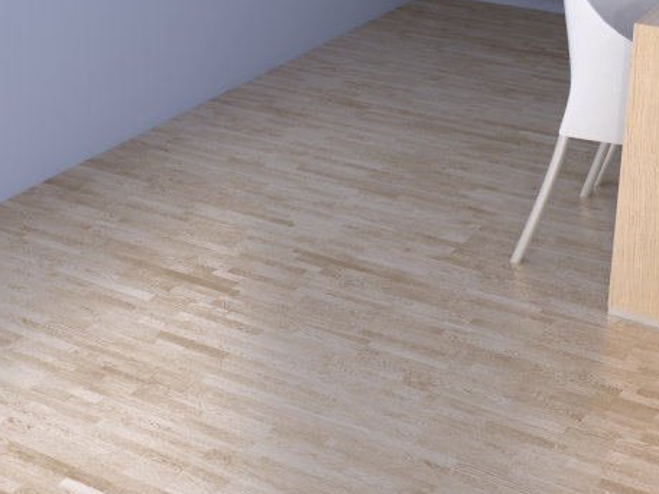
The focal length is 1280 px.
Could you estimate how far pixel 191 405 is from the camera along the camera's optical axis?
108 inches

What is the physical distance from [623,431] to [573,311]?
19.5 inches

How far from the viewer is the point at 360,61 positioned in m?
4.79

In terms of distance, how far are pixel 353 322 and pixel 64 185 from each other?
1.16 m

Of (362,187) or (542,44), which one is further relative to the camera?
(542,44)

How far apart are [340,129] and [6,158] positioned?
1.10 metres

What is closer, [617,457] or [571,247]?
[617,457]

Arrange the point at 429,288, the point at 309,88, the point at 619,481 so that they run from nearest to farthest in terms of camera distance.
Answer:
the point at 619,481 → the point at 429,288 → the point at 309,88

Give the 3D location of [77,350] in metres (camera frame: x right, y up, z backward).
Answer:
(-0.57, -0.23, -2.93)

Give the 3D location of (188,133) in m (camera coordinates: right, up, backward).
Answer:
(-0.46, 0.37, -4.13)

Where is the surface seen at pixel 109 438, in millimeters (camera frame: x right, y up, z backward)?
(-447, -387, -2625)

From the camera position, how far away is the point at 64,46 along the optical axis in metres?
3.73

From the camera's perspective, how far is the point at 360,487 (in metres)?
2.48

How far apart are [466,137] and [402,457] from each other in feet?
5.68

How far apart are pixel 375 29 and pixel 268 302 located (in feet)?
7.52

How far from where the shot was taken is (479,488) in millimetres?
2475

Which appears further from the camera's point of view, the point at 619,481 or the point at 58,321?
the point at 58,321

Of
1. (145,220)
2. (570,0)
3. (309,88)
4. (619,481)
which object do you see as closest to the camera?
(619,481)

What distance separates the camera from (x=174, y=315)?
307cm

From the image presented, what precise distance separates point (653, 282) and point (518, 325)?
328 mm

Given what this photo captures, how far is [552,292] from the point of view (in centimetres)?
317

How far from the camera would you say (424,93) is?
14.7 ft

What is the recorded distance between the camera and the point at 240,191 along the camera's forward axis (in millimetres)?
3722
